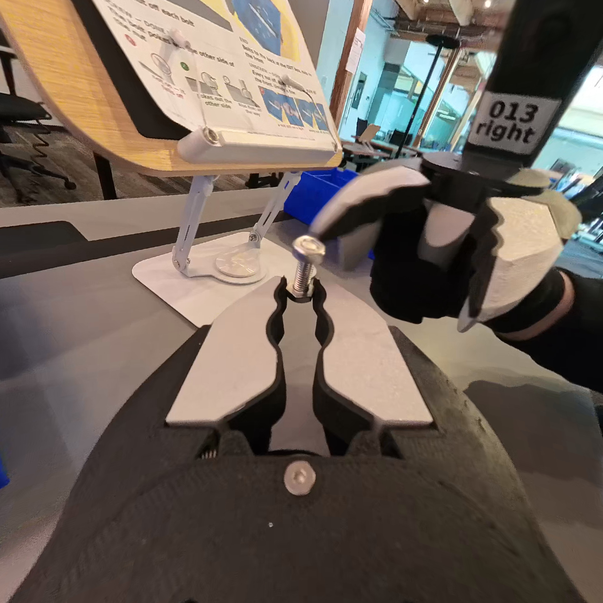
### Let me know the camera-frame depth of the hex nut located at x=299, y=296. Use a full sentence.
The hex nut located at x=299, y=296 lies at roughly 12.3cm from the camera.

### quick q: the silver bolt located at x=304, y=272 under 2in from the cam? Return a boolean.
false

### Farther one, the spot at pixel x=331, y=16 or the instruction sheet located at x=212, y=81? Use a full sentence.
Comparing the spot at pixel x=331, y=16 with the instruction sheet located at x=212, y=81, the object at greater depth is the spot at pixel x=331, y=16.

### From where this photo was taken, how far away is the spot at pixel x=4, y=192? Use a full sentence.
Along the camera's viewing axis, the spot at pixel x=4, y=192 is 179.0cm out.

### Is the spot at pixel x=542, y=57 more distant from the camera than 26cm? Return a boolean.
false

